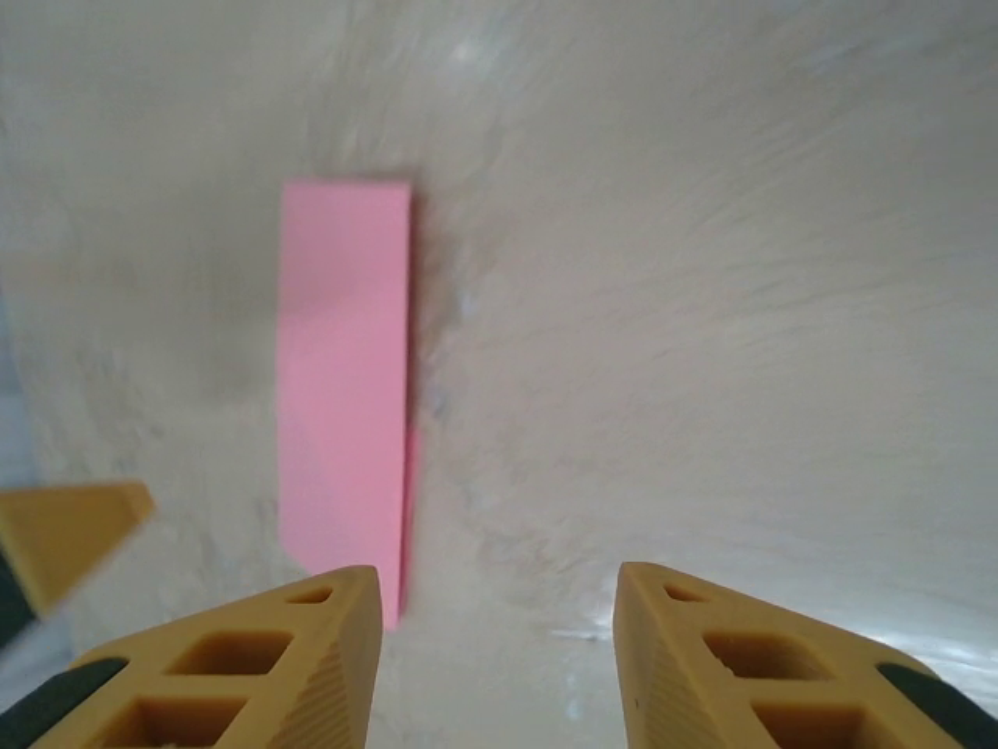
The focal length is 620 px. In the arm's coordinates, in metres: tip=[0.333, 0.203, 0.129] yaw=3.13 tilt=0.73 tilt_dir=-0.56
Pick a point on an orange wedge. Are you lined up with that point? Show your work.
Orange wedge: pixel (70, 532)
Spot straight below the gripper: (732, 449)
Gap right in the picture ~ -0.156 m
Gap up in the picture ~ -0.025 m
Picture right, in the arm's axes = (cos(yaw), sin(yaw)) = (cos(3.13), sin(3.13)) = (-1.000, 0.012)
Picture up, in the arm's axes = (-sin(yaw), cos(yaw)) = (-0.012, -1.000)
Move = gap right * picture right + gap up * picture up = -0.156 * (-1.000, 0.012) + (-0.025) * (-0.012, -1.000) = (0.156, 0.023) m
New position = tip + move = (0.333, 0.203) + (0.156, 0.023) = (0.489, 0.226) m
Distance to move = sqrt(0.156**2 + 0.023**2) = 0.158 m
Lined up (within 0.02 m)? 0.158 >= 0.02, so no
